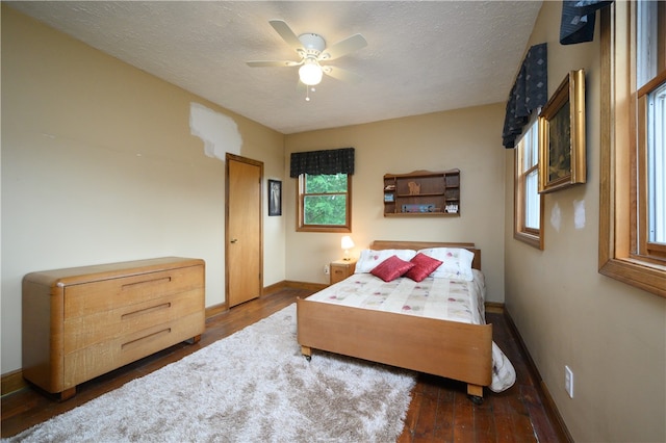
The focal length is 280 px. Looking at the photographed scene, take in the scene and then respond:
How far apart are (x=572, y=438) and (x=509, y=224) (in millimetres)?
2428

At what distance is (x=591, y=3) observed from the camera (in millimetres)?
1002

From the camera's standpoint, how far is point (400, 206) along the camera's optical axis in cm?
420

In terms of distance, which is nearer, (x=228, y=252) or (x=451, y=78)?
(x=451, y=78)

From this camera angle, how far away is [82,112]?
7.78ft

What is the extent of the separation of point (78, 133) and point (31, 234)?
0.88m

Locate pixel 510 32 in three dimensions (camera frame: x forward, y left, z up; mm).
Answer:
(2236, -1414, 1505)

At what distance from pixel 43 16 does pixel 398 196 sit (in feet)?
12.9

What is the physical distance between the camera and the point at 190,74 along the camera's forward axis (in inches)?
114

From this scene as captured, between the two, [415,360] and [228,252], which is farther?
[228,252]

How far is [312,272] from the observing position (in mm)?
4805

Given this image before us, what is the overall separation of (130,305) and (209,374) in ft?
2.73

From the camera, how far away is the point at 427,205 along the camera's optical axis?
4055 millimetres

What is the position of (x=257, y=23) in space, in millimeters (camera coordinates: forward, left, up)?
(2127, 572, 1502)

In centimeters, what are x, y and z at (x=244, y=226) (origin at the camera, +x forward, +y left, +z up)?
(412, 131, -7)

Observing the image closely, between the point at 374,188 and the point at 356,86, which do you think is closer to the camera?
the point at 356,86

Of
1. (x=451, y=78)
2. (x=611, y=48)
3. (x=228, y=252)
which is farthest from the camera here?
(x=228, y=252)

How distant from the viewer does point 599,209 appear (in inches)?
45.0

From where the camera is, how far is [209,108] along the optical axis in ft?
11.6

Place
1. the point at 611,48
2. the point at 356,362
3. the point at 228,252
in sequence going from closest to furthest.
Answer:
1. the point at 611,48
2. the point at 356,362
3. the point at 228,252

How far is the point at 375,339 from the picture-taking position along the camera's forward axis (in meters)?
2.14

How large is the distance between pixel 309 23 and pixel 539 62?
64.5 inches

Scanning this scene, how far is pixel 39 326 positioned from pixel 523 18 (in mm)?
4076
